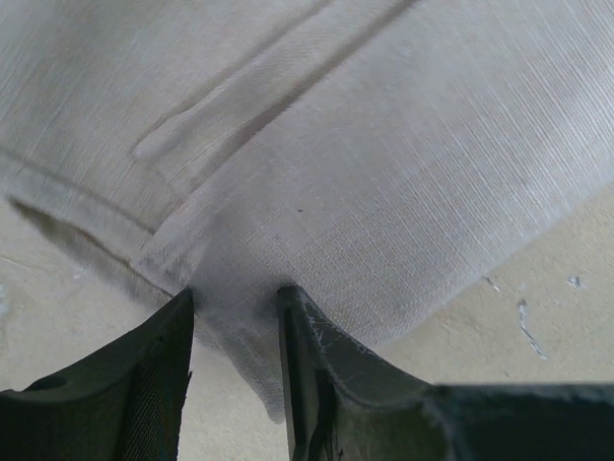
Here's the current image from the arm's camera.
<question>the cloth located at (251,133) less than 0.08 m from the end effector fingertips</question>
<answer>Yes.</answer>
